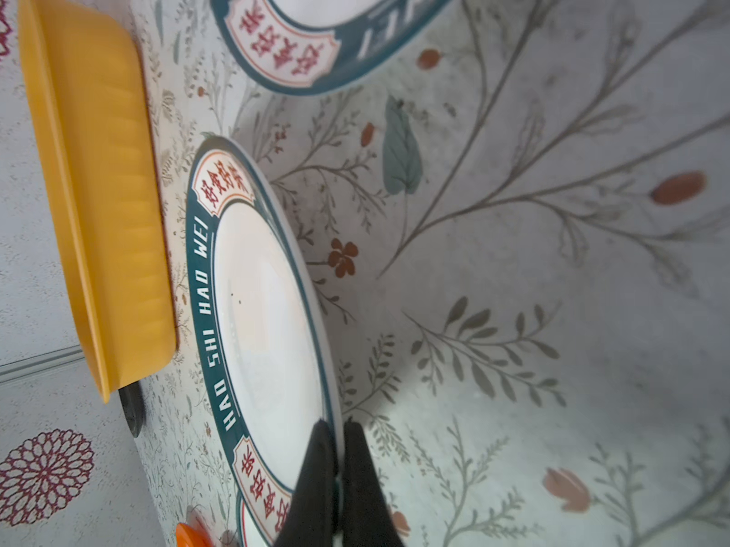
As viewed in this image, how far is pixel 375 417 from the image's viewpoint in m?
0.14

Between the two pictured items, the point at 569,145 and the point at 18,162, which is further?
the point at 18,162

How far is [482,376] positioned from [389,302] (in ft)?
0.13

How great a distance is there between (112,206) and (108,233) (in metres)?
0.02

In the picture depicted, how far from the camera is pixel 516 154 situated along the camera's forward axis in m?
0.09

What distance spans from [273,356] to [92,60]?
0.27m

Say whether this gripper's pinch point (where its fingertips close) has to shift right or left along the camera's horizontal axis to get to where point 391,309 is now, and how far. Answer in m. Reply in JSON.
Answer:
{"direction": "right", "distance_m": 0.019}

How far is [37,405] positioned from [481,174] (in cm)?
106.7

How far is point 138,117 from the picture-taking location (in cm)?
25.6

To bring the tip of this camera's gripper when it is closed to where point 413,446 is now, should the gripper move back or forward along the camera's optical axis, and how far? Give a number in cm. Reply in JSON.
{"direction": "forward", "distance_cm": 3.6}

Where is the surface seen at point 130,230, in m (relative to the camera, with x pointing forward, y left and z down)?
(0.260, 0.214, -0.036)

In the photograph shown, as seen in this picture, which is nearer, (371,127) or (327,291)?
(371,127)

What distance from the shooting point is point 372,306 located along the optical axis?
13.1cm

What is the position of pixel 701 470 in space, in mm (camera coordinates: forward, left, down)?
(77, -76, 42)

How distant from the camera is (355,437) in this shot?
3.33 inches

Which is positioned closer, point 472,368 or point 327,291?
point 472,368

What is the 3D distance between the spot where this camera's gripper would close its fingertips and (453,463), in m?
0.05

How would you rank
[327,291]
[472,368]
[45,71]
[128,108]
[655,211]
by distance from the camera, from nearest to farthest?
[655,211], [472,368], [327,291], [45,71], [128,108]

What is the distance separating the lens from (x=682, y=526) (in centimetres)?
8.1

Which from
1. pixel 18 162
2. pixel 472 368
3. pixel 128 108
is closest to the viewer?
pixel 472 368

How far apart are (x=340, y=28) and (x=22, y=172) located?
0.62 m

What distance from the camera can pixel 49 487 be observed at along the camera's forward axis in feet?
2.04

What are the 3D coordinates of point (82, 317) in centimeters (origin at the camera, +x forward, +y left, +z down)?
(40.3, 40.3, 5.9)

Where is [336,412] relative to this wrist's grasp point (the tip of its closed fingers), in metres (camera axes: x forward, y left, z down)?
(-0.013, -0.002, -0.014)

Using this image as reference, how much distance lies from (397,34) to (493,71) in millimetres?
29

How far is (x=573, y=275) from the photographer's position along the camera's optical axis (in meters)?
0.09

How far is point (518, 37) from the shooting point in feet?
0.27
